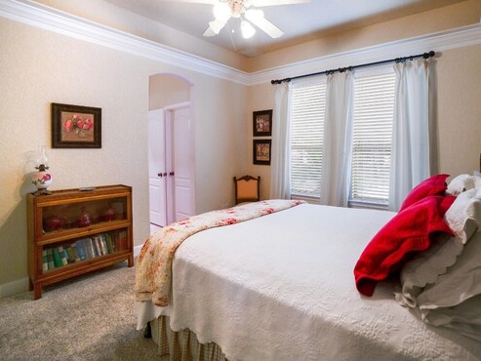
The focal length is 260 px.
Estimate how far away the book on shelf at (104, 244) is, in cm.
276.4
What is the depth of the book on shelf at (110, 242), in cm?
280.3
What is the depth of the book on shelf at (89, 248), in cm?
266.0
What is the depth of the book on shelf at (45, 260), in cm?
236.1
